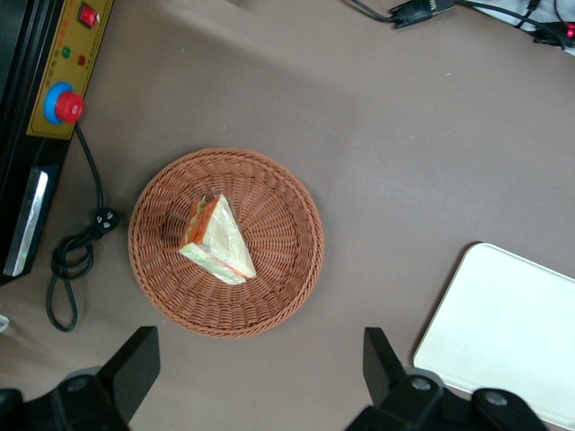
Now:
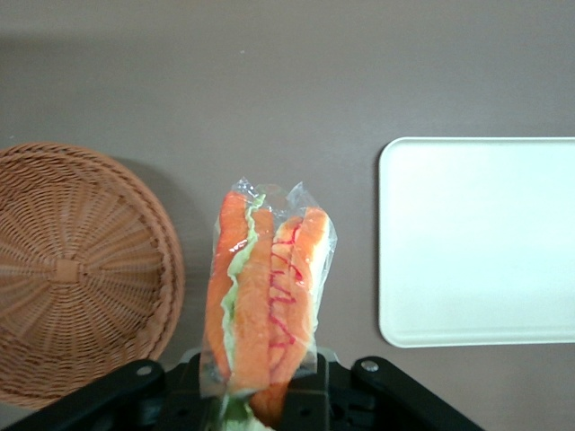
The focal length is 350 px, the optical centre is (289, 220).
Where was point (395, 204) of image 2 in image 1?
[461, 283]
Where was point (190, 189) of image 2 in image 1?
[333, 217]
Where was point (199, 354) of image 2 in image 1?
on the gripper
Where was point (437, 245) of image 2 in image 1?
[474, 320]
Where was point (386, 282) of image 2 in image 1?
[431, 330]
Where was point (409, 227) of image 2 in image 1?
[462, 302]
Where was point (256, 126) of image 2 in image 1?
[397, 193]
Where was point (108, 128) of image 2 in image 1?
[296, 152]
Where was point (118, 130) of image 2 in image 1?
[302, 156]
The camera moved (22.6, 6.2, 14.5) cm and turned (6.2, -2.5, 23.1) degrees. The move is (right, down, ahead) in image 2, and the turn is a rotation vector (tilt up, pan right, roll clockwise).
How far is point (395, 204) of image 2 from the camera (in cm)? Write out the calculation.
In image 1: (461, 283)
Lens distortion: small
Without the rotation = (461, 283) rotated by (-6.2, 2.5, -23.1) degrees = (502, 245)
Shift in x = 502 - 395 = 107 px
Pixels from centre = 502 - 289 = 213 px
Depth = (focal length * move right - pixels from centre * move ahead) / shift = (350 * 22.6 - 213 * 14.5) / 107 = (7910 - 3088.5) / 107 = 4821.5 / 107 = 45.1 cm
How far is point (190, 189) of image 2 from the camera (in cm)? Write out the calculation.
In image 1: (333, 217)
Lens distortion: small
Without the rotation = (333, 217) rotated by (-6.2, 2.5, -23.1) degrees = (351, 234)
Shift in x = 351 - 190 = 161 px
Pixels from centre = 351 - 289 = 62 px
Depth = (focal length * move right - pixels from centre * move ahead) / shift = (350 * 22.6 - 62 * 14.5) / 161 = (7910 - 899) / 161 = 7011 / 161 = 43.5 cm
